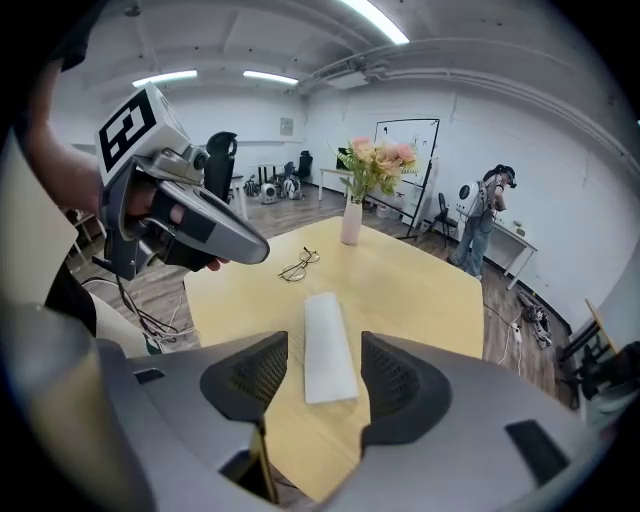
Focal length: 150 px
The depth of the case at x=328, y=348 is 7.4 in.
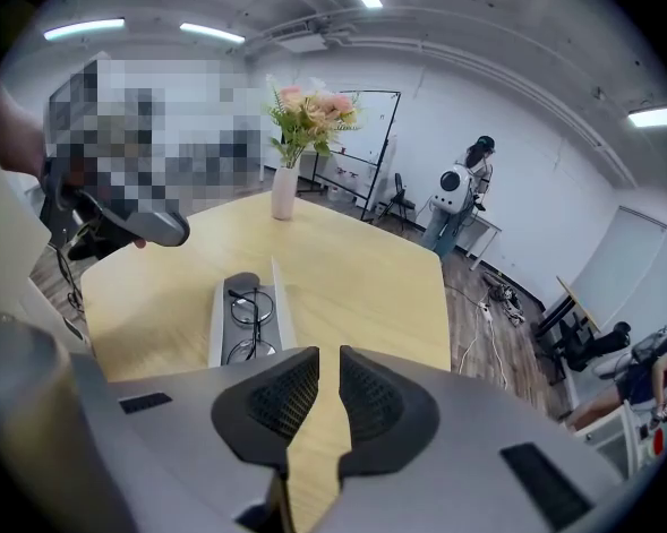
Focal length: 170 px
The depth of the spot at x=313, y=415 is 5.4 in.
